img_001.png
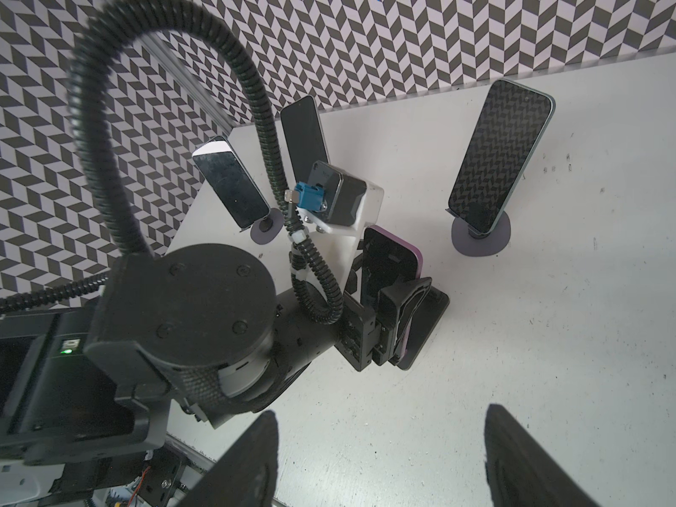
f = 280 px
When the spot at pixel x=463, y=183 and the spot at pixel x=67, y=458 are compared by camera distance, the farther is the spot at pixel x=463, y=183.
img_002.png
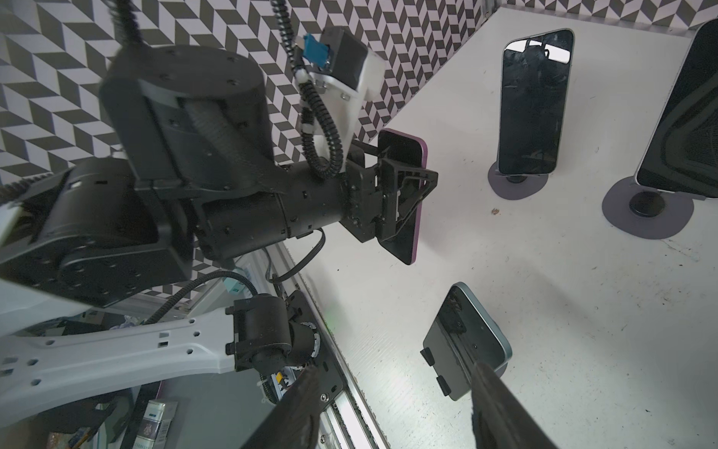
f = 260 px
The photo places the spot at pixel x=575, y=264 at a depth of two hundred ninety-nine millimetres.
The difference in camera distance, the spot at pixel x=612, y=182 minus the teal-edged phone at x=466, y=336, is ninety-three millimetres.
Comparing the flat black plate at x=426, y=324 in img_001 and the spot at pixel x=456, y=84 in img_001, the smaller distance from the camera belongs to the flat black plate at x=426, y=324 in img_001.
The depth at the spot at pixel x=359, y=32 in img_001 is five hundred sixty-five millimetres.
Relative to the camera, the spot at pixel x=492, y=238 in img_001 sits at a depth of three hundred eighty-one millimetres.
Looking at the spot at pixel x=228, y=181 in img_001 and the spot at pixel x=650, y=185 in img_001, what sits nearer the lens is the spot at pixel x=650, y=185 in img_001.
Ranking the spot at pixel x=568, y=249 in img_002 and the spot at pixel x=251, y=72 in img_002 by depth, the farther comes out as the spot at pixel x=568, y=249 in img_002.
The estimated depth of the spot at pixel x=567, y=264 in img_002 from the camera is three hundred three millimetres.
